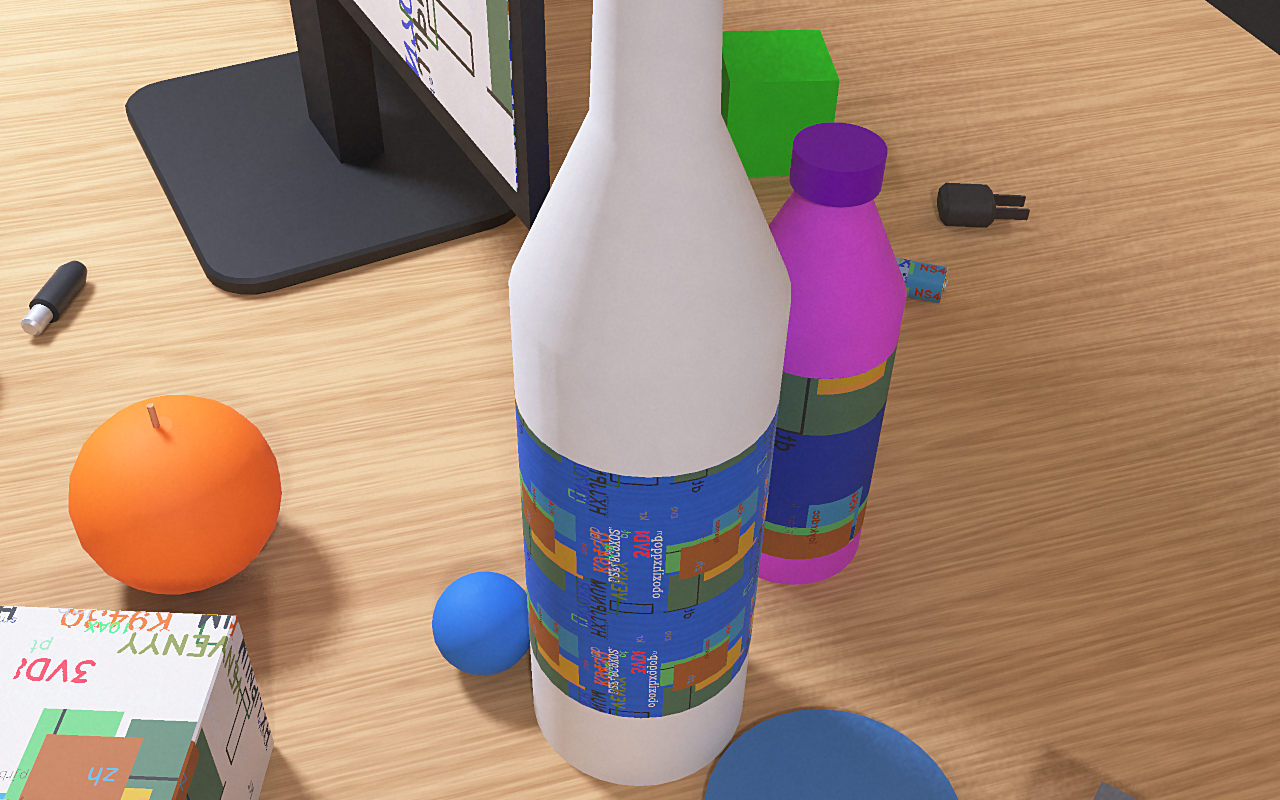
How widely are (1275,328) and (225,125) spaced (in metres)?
0.567

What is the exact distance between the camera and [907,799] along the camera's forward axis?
1.463 feet

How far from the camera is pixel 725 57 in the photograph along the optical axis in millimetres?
718

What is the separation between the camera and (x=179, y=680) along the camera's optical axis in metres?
0.395

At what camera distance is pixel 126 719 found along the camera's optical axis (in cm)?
38.5

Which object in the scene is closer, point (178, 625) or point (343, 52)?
point (178, 625)

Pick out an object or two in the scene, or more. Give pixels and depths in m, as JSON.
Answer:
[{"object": "plug", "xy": [977, 205], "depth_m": 0.694}]

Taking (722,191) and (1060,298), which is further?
(1060,298)

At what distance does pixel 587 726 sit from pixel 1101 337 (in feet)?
1.123

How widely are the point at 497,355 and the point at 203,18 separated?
0.403m

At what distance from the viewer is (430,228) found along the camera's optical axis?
678 mm

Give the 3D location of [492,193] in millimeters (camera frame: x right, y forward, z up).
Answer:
(-78, 703, 110)

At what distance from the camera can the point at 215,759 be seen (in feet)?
1.310

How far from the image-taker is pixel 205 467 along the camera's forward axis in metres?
0.473

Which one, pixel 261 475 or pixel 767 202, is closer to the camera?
pixel 261 475

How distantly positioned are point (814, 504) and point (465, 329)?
0.719 feet

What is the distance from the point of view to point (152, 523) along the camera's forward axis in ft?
1.527

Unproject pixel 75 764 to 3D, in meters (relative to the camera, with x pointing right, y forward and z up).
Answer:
(-0.159, 0.373, -0.103)
